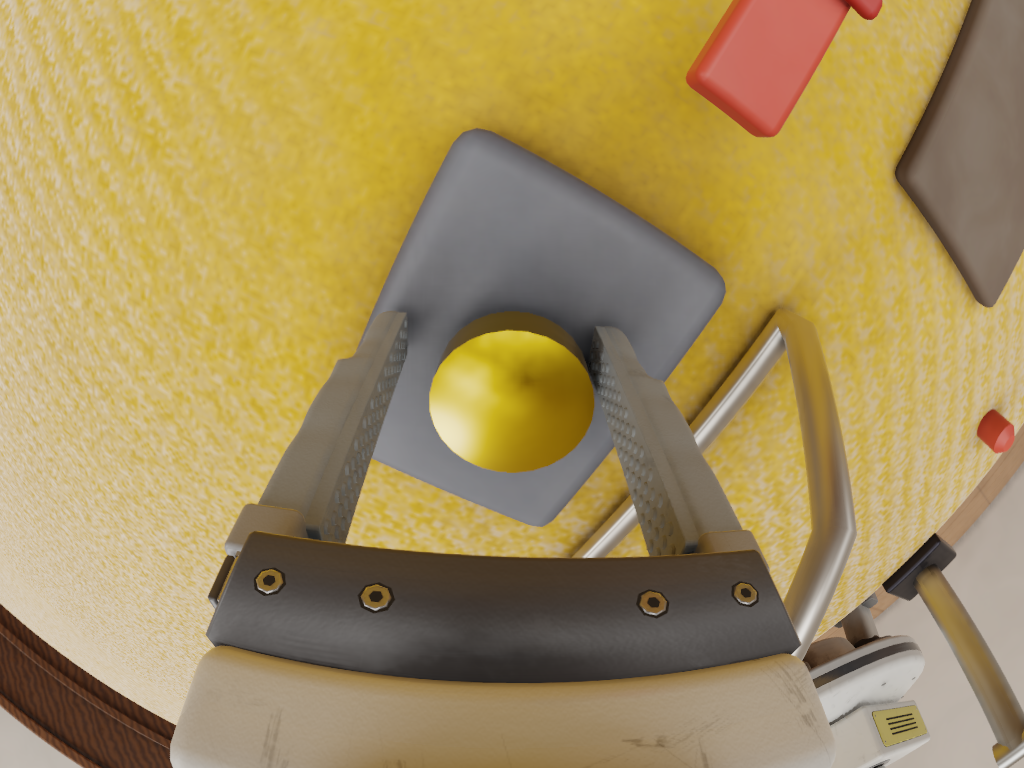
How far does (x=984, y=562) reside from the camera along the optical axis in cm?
125.9

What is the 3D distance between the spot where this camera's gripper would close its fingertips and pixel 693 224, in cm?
9.3

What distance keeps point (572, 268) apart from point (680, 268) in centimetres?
4.0

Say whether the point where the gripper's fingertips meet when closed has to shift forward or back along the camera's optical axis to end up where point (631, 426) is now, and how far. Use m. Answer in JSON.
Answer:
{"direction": "back", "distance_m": 0.051}

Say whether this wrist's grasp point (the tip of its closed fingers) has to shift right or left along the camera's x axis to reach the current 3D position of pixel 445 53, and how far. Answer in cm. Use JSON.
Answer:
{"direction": "left", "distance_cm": 2.1}

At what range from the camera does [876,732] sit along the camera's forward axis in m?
0.31

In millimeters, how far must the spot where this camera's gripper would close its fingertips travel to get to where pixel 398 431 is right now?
63

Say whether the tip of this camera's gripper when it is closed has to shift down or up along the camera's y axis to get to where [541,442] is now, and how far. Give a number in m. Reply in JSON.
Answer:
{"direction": "down", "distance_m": 0.036}

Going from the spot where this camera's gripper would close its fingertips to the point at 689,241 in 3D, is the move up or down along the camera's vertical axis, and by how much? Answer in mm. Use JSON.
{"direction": "up", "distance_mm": 43}

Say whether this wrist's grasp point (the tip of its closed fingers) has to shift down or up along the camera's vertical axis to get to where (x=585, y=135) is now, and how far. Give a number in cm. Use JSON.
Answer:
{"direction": "up", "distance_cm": 7.8}

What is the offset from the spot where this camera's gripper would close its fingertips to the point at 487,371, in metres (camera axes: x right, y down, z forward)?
(-0.003, 0.012, -0.021)

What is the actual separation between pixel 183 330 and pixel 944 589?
1.938ft

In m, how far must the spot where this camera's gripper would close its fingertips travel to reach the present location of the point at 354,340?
0.07

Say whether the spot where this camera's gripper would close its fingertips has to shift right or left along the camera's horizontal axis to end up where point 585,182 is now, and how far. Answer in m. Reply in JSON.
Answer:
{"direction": "right", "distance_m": 0.031}

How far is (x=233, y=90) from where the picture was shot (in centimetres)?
14.4

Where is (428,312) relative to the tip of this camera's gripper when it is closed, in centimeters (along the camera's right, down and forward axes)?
(-2.7, -1.0, 0.1)

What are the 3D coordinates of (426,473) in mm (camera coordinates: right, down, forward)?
(-39, 40, 205)

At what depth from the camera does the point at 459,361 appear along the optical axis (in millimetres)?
147

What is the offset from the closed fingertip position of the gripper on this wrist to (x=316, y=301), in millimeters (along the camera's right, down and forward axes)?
(-82, -20, 24)

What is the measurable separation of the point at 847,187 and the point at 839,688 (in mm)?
545
